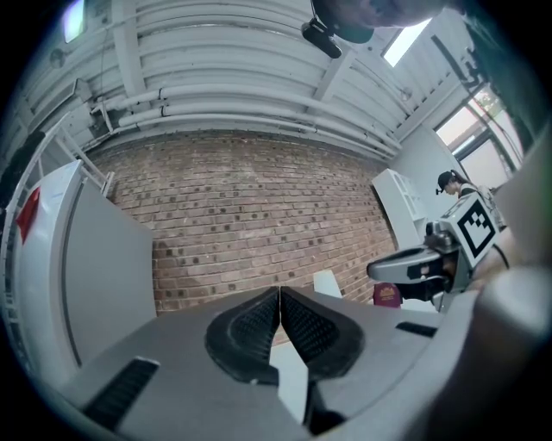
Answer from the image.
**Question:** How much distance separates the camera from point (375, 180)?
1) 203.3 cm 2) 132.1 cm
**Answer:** 2

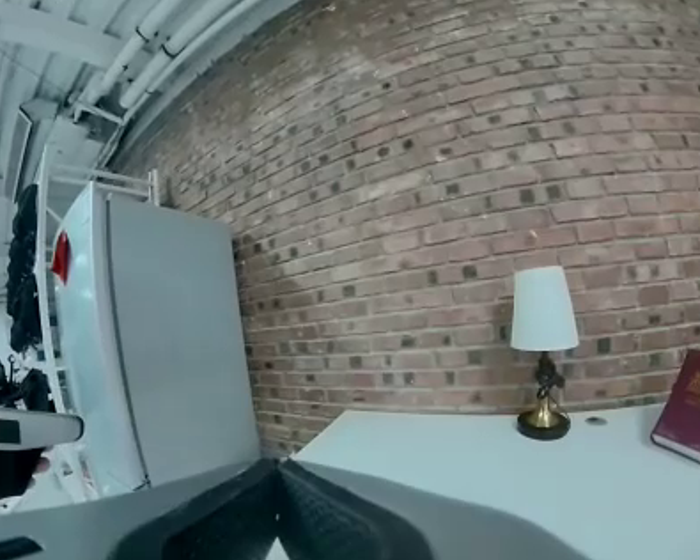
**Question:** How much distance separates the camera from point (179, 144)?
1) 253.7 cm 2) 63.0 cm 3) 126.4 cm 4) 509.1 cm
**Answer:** 3

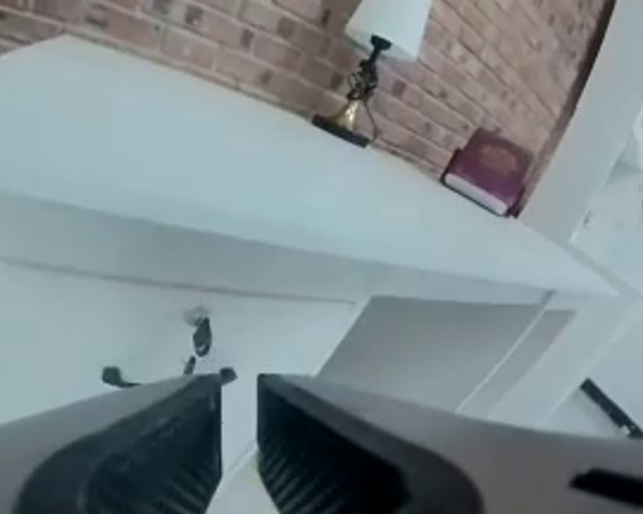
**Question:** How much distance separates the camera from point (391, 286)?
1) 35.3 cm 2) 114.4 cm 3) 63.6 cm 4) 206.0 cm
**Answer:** 1

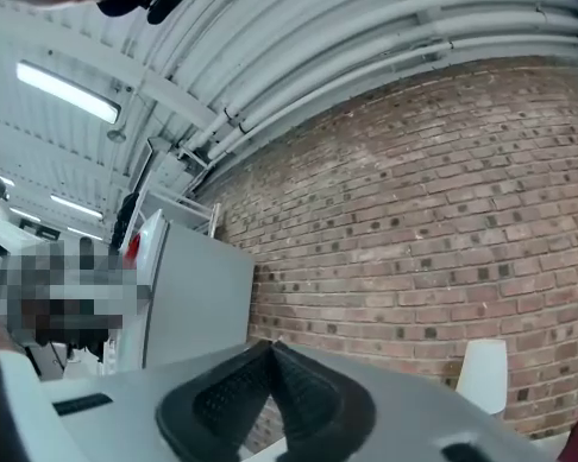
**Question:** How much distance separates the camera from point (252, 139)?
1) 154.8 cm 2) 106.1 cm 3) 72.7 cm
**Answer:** 1

